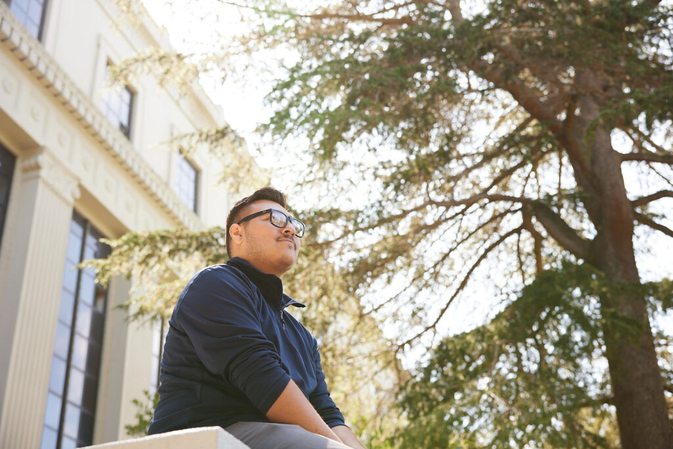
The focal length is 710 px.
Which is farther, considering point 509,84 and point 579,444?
point 509,84

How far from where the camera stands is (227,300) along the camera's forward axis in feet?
8.62

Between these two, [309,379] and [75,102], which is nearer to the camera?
[309,379]

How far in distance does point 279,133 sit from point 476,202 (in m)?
2.97

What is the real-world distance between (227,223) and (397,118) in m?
5.72

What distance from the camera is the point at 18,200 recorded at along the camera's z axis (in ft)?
41.9

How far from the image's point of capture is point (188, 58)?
36.4ft

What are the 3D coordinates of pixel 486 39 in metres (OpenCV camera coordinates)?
(1.71, -2.12, 8.07)

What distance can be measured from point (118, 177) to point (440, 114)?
9.20 meters

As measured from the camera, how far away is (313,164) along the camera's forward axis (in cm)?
912

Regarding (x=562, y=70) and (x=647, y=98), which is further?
(x=562, y=70)

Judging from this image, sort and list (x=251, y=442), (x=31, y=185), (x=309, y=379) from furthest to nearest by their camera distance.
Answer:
(x=31, y=185), (x=309, y=379), (x=251, y=442)

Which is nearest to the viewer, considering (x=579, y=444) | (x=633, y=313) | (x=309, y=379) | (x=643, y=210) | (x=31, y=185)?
(x=309, y=379)

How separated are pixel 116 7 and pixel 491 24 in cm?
1139

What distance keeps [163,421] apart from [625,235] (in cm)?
785

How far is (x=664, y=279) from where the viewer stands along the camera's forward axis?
827 centimetres

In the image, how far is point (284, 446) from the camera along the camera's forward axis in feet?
7.58

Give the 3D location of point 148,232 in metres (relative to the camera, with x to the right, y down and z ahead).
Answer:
(-2.56, 0.11, 9.64)

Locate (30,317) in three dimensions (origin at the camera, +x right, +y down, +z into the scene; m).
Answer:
(-5.17, 1.58, 11.95)

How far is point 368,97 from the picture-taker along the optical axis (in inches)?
333

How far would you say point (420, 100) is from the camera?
8.51 metres

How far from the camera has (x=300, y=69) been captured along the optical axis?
9.22 m

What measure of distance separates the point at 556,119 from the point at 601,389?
3.69 meters
